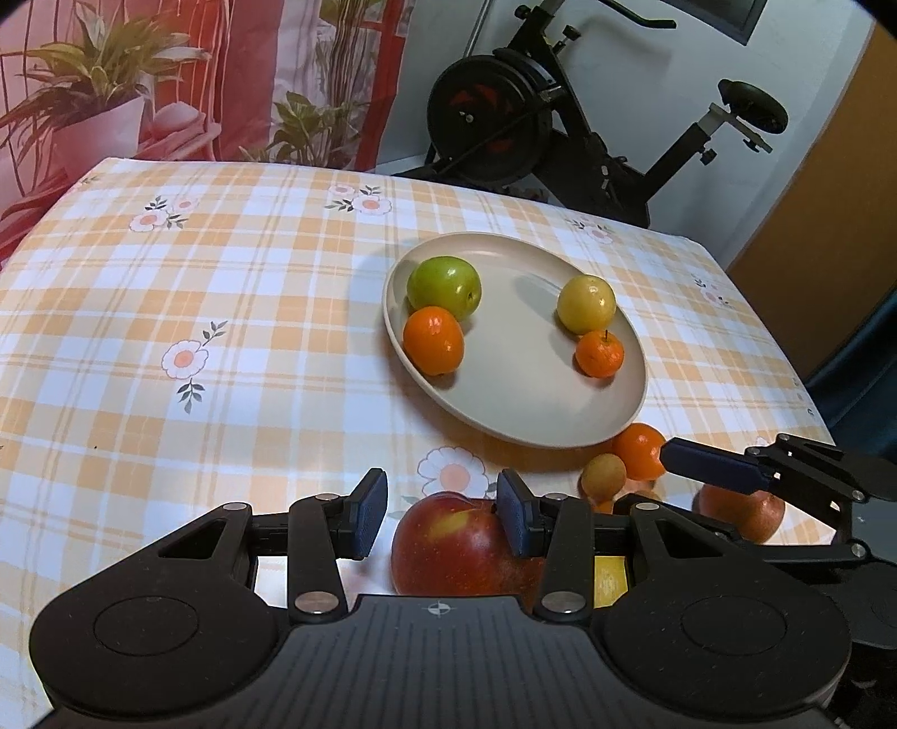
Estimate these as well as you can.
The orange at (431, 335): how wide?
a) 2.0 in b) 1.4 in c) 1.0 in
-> b
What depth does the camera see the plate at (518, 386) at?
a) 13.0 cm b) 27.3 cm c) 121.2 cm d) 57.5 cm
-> b
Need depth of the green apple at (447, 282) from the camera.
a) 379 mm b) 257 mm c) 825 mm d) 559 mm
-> b
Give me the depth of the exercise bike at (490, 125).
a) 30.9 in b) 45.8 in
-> b
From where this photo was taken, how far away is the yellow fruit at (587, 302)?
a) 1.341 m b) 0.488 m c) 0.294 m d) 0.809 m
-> c
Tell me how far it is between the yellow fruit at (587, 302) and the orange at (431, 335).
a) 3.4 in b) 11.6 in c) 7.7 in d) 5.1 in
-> d
